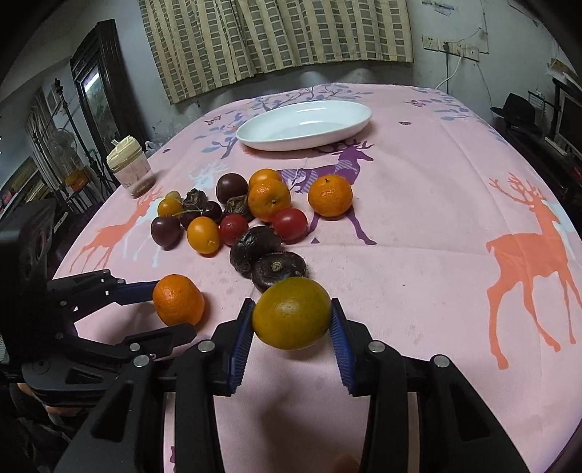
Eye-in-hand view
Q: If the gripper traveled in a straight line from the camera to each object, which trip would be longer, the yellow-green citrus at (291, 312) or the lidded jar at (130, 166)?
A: the lidded jar
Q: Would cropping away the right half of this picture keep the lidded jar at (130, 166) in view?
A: yes
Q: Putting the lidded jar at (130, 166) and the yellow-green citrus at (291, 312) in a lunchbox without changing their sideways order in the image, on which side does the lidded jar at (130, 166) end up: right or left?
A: left
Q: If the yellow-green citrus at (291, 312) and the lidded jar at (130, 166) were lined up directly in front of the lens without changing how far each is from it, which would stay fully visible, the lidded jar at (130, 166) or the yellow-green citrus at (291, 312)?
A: the yellow-green citrus
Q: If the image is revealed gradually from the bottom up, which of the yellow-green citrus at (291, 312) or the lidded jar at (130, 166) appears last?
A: the lidded jar
